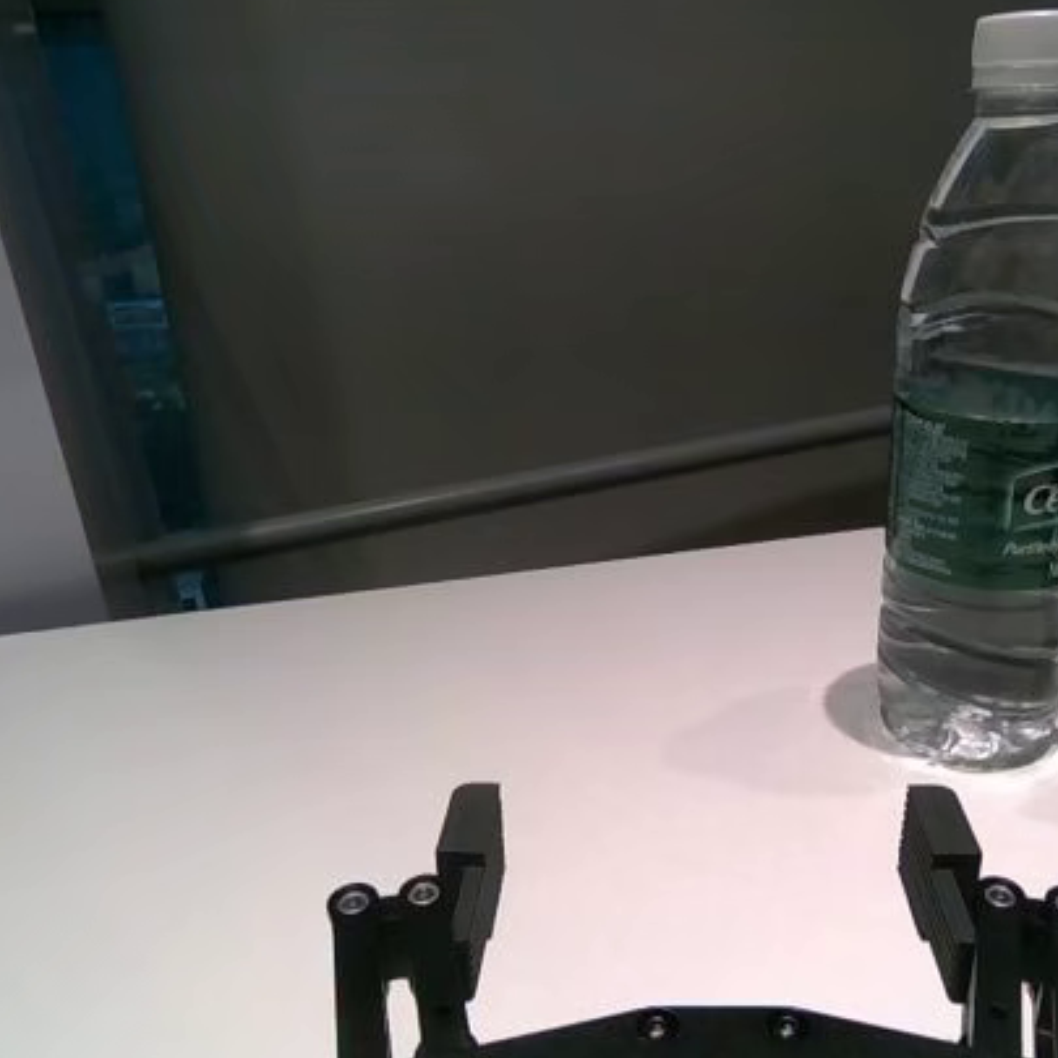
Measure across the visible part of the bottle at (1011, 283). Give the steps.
Physical size ≈ 21.5 cm
Endpoints: (974, 766), (1032, 11)
Apparent size = √((1032 − 974)² + (766 − 11)²) = 757 px
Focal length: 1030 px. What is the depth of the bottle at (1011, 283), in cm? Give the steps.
Depth = focal length × physical size ÷ apparent size = 1030 × 21.5 ÷ 757 = 29.3 cm
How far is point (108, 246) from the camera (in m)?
0.77
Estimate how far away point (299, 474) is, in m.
0.88
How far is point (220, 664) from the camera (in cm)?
43.3
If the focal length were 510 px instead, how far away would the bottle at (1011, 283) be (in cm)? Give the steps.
Depth = focal length × physical size ÷ apparent size = 510 × 21.5 ÷ 757 = 14.5 cm
